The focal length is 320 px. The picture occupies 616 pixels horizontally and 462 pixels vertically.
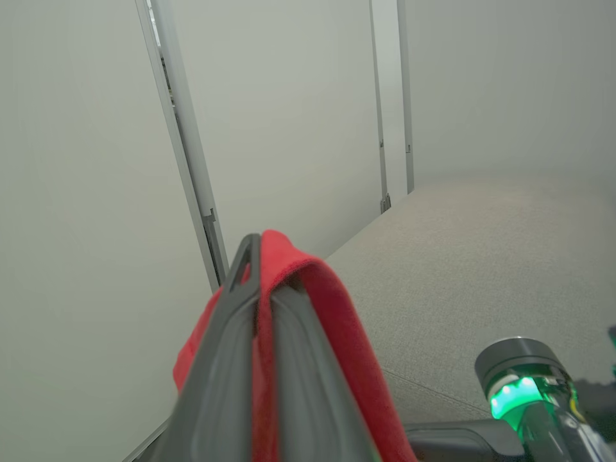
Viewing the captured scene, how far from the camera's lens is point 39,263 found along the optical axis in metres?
0.465

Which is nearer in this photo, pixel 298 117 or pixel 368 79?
pixel 298 117

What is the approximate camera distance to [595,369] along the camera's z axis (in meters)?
0.387

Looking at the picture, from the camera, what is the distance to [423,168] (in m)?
1.436

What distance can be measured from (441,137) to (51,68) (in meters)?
1.320

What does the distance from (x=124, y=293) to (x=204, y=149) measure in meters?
0.366

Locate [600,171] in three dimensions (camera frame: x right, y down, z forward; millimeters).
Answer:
(978, -200, 1117)

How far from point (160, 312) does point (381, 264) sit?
1.607 ft

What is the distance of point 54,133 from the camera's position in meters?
0.463

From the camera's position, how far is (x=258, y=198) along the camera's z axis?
89.5 centimetres

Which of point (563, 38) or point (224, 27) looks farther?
point (563, 38)

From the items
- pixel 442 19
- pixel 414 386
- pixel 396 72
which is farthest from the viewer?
pixel 396 72

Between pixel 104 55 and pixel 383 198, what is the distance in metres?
1.357

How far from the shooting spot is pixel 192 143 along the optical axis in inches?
27.28

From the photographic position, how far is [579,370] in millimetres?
387

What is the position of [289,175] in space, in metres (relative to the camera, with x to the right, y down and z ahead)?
(-0.059, -0.178, 1.001)

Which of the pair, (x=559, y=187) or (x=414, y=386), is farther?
(x=559, y=187)

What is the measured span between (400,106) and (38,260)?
136.6 cm

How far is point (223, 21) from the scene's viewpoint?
716 millimetres

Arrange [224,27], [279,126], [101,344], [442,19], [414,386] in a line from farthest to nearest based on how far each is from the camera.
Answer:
1. [442,19]
2. [279,126]
3. [224,27]
4. [101,344]
5. [414,386]

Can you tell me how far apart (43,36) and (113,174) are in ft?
0.806

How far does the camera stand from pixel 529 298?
50.8 centimetres

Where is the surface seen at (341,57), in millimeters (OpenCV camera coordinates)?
(125, -654, 1175)
